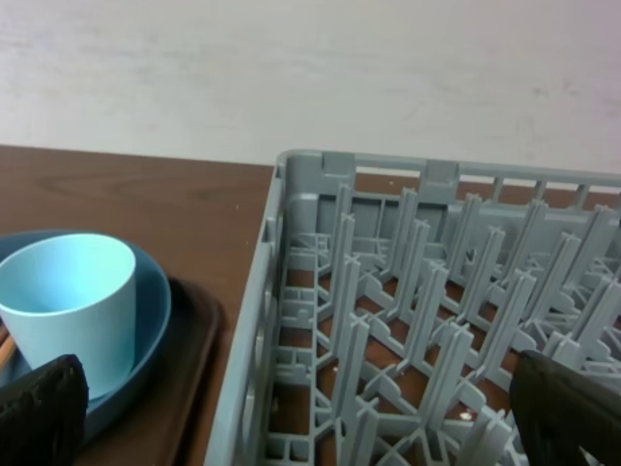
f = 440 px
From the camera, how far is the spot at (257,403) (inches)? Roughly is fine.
approx. 8 in
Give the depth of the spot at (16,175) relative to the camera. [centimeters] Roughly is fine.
approx. 53 cm
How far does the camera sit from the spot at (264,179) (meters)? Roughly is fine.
approx. 0.58 m
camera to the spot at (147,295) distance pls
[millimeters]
approx. 288 mm
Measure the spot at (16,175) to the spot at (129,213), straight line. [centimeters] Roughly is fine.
approx. 18 cm
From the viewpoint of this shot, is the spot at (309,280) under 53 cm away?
yes
